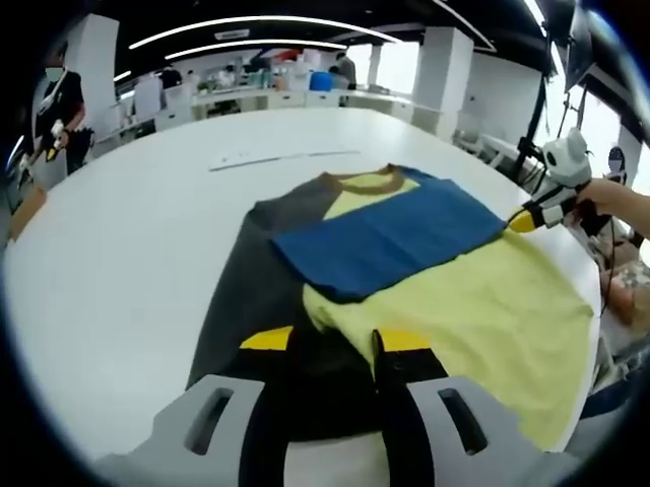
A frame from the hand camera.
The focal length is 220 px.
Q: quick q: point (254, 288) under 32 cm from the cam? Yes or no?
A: Yes
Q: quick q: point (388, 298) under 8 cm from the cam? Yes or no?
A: No
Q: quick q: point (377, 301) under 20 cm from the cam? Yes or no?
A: Yes
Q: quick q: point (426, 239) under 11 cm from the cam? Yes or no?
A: No
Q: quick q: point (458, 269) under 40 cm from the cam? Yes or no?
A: Yes
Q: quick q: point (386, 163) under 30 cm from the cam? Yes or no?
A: No
